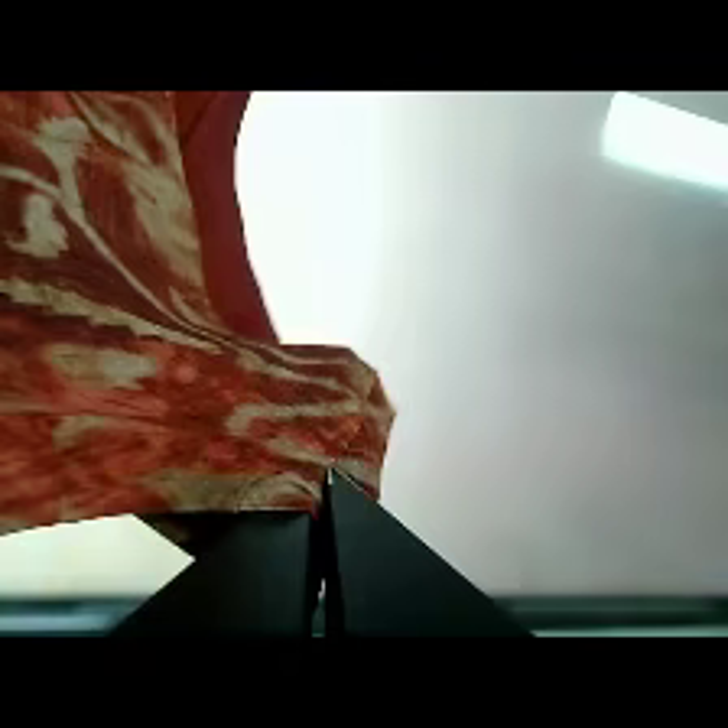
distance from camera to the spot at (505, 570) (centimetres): 45.6
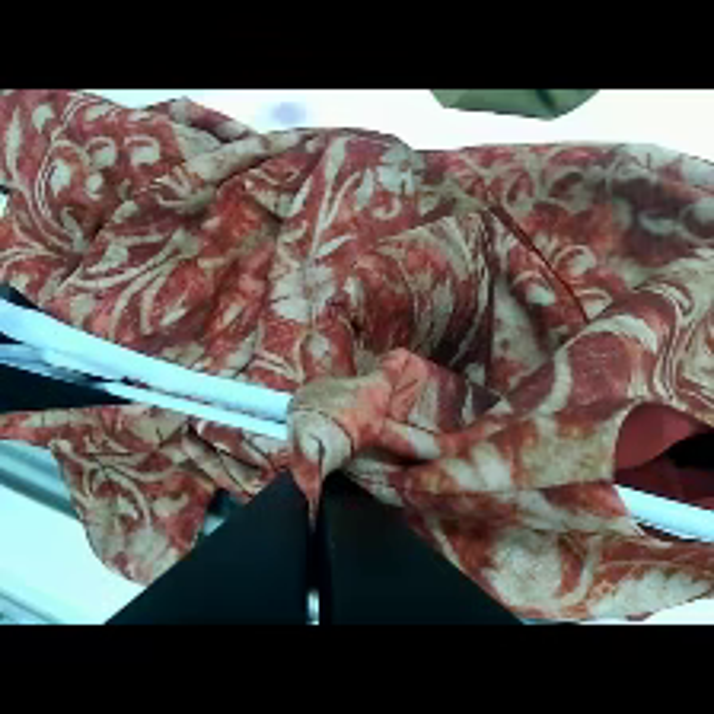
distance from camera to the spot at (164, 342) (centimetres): 47.3
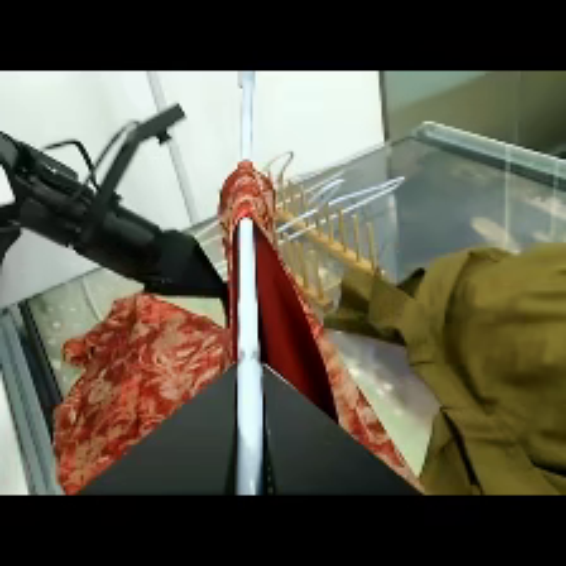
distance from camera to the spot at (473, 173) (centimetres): 116.4
